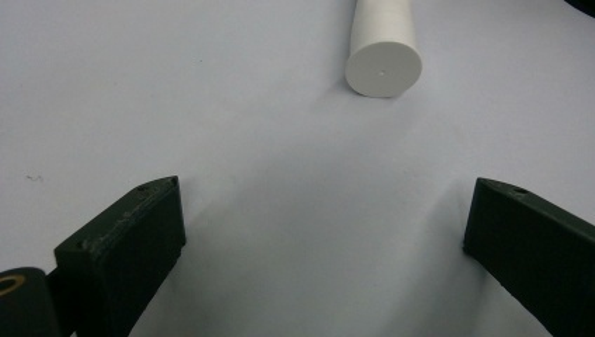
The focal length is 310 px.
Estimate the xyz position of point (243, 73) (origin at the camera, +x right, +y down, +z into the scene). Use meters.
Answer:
(-0.023, -0.041, 0.131)

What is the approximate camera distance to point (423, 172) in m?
0.111

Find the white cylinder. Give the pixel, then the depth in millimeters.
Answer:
(383, 65), 109 millimeters

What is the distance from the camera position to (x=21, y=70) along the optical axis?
0.133 metres

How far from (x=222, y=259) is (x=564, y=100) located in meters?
0.148

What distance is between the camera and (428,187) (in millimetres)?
108

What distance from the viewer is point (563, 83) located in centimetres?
12.8

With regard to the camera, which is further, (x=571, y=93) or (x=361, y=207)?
(x=571, y=93)

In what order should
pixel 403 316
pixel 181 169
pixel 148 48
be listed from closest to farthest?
pixel 403 316, pixel 181 169, pixel 148 48

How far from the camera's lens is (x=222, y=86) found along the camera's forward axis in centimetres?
12.8

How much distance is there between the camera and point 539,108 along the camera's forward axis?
123 mm

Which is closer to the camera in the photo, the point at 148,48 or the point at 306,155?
the point at 306,155

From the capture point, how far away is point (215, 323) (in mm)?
90

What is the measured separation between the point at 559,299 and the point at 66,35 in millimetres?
202

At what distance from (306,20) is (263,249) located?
10.9 centimetres

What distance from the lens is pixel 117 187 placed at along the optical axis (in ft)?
0.357

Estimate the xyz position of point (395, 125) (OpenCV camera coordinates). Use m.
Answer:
(0.038, -0.017, 0.119)
